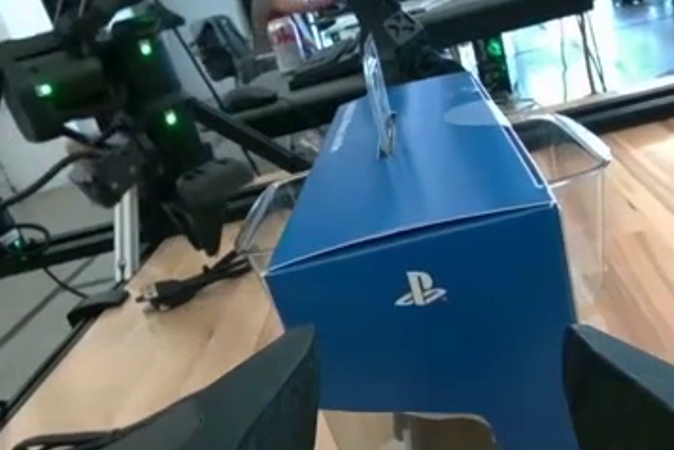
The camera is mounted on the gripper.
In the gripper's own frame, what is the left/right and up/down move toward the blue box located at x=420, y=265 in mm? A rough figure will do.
Left: 5 mm; up: 6 mm.
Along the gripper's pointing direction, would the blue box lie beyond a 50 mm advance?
No.
